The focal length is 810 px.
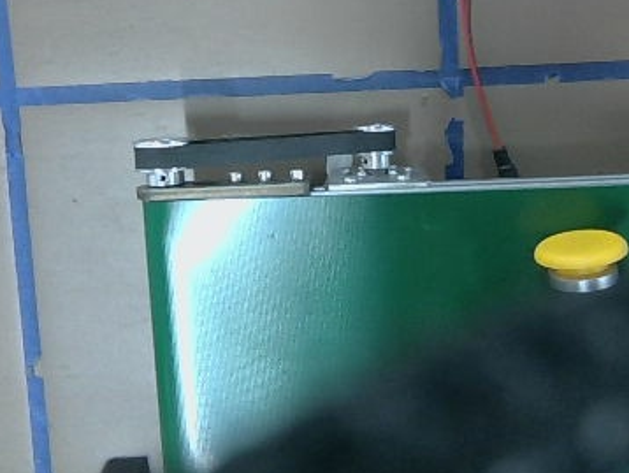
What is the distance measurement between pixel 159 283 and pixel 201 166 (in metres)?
0.059

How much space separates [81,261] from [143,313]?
45 mm

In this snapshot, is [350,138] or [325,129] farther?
[325,129]

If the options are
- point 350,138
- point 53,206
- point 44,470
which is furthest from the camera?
point 44,470

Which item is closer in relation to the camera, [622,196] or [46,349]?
[622,196]

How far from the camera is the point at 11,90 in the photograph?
44.2cm

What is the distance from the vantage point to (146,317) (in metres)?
0.466

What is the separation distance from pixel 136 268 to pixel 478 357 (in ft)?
1.016

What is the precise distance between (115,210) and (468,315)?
0.665 ft

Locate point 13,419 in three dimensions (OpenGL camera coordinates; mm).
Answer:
(-175, -106, -485)

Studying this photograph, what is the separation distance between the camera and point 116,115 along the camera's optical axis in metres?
0.442

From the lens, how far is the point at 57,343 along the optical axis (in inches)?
18.62

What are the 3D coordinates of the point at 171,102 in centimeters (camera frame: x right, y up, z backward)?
(-7.8, 7.2, -43.9)

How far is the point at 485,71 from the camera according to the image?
0.424 metres

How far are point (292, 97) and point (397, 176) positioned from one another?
0.085 meters

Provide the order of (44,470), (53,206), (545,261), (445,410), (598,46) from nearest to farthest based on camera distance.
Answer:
(445,410) < (545,261) < (598,46) < (53,206) < (44,470)

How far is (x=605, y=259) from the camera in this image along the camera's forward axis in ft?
1.166

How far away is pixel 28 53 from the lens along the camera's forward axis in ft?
1.435

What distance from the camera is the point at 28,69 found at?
439 millimetres

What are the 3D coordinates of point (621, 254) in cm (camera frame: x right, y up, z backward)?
(13.5, -0.8, -35.8)

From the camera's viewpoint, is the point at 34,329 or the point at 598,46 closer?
the point at 598,46

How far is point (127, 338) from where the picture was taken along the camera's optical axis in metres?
0.470

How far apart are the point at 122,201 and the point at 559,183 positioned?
23.4 centimetres
